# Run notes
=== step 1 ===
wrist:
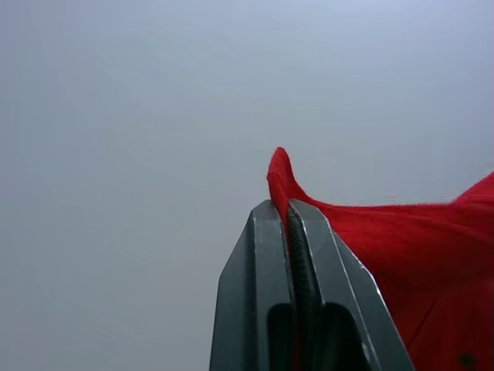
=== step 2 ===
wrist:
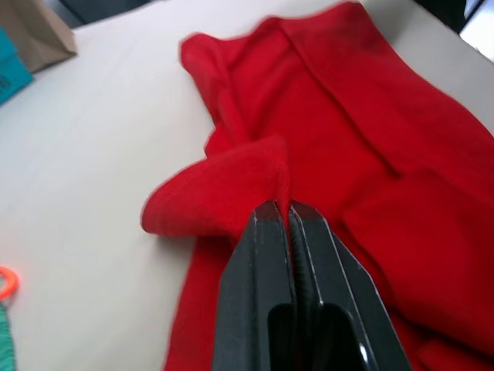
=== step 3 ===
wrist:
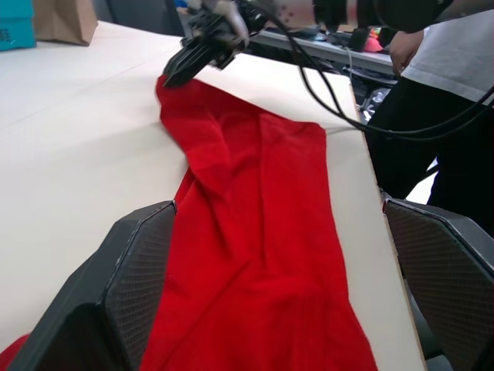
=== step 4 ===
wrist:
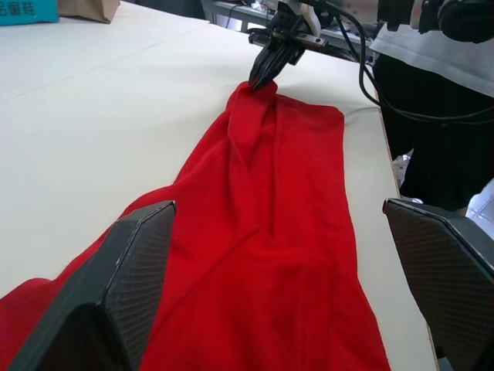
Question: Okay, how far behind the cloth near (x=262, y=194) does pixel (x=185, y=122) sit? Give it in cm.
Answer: My estimate is 8 centimetres.

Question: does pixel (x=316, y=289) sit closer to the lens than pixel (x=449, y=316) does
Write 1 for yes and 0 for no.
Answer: 0

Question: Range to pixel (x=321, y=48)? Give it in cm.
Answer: Depth: 38 centimetres.

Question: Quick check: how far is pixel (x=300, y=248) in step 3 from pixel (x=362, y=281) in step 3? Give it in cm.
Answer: 5 centimetres

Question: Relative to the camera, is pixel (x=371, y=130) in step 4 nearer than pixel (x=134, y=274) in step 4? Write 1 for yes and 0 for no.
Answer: 0

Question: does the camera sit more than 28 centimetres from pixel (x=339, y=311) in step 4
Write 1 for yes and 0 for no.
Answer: 0

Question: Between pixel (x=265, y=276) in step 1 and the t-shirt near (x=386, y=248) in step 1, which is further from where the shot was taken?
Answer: The t-shirt near (x=386, y=248) in step 1 sits farther back.

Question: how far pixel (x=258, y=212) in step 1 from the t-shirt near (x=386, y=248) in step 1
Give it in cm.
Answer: Approximately 4 centimetres.

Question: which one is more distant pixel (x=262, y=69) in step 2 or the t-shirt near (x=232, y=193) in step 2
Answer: Pixel (x=262, y=69) in step 2, by depth.

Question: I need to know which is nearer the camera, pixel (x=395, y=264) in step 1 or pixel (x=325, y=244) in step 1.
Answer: It's pixel (x=325, y=244) in step 1.

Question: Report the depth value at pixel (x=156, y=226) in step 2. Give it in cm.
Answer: It's roughly 14 centimetres from the lens.

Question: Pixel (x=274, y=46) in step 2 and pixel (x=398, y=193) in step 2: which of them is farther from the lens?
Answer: Probably pixel (x=274, y=46) in step 2.

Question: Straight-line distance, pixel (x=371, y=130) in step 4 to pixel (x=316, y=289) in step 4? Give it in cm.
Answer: approx 30 centimetres

